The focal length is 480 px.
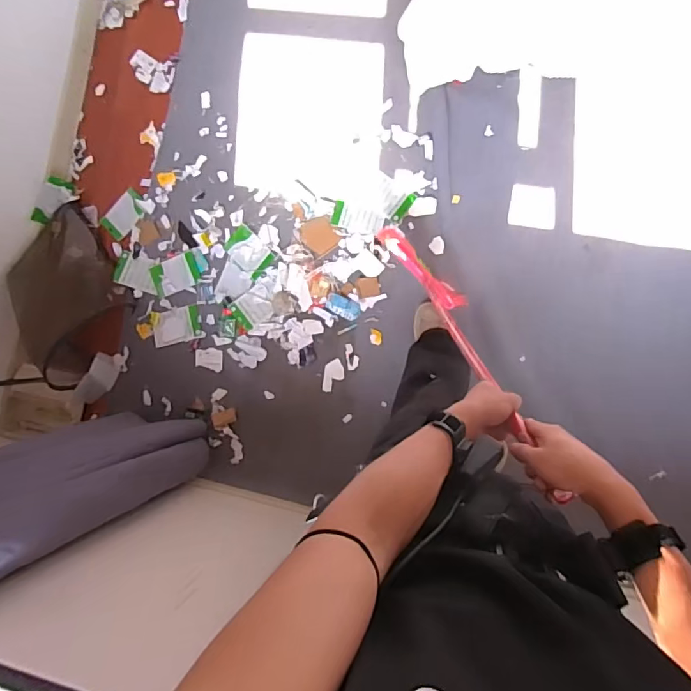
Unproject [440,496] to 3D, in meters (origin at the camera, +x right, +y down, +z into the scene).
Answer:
(0.105, 0.161, 0.530)

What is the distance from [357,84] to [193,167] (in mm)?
655

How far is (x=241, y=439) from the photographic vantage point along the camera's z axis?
1.705 m

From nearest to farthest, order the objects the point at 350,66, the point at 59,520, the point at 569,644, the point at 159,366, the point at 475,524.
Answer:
the point at 569,644
the point at 475,524
the point at 59,520
the point at 350,66
the point at 159,366

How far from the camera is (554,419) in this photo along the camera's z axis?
146.1cm

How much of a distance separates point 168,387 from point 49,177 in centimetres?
89.6

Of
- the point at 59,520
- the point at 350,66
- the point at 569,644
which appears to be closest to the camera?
the point at 569,644

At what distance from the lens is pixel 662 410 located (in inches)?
56.48

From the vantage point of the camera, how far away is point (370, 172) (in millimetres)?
1575

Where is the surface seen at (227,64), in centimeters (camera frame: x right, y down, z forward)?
(-42.0, -100.8, 166.1)

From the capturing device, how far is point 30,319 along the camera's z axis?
1.733 meters

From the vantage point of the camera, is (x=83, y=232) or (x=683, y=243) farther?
(x=83, y=232)

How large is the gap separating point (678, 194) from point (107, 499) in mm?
1833

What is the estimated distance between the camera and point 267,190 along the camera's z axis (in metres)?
1.652

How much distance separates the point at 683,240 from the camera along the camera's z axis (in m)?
1.419

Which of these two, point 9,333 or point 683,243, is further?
point 9,333

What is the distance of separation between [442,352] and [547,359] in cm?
40.9

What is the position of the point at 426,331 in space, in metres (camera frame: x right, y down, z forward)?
(0.261, -0.050, 1.508)

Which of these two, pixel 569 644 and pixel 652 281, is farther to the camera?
pixel 652 281

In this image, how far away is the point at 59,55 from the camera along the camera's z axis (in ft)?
5.884

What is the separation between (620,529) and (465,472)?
6.30 inches

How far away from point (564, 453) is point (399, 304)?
105.0cm

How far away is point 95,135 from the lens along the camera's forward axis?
1819 mm
